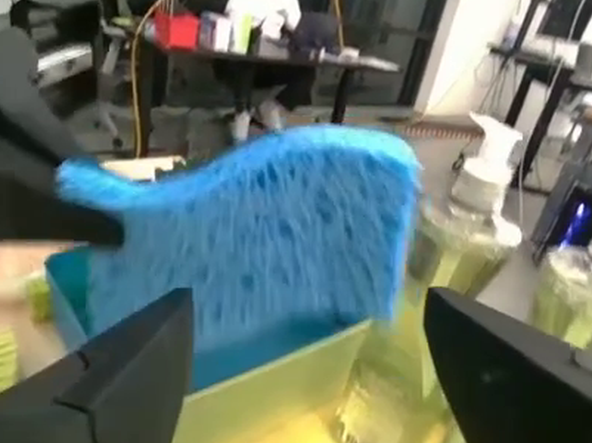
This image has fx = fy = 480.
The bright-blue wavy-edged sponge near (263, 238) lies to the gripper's left.
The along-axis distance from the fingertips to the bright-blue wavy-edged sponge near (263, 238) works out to 0.015 metres.
